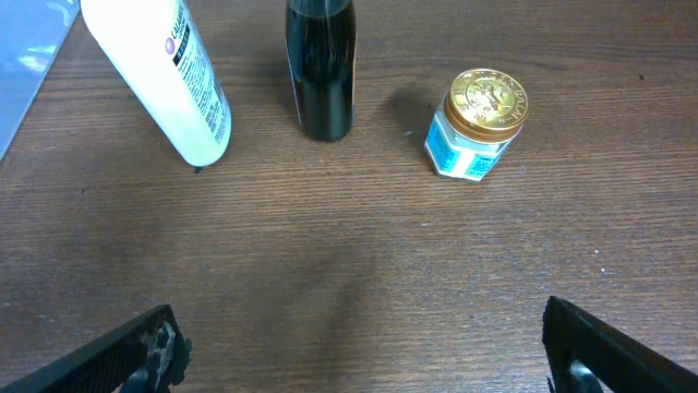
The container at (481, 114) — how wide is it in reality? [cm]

4

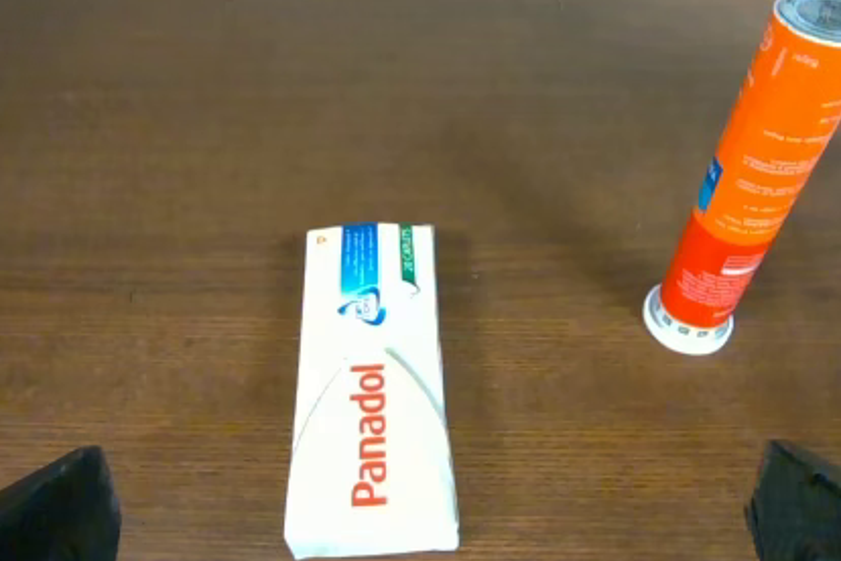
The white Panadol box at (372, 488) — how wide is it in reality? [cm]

5

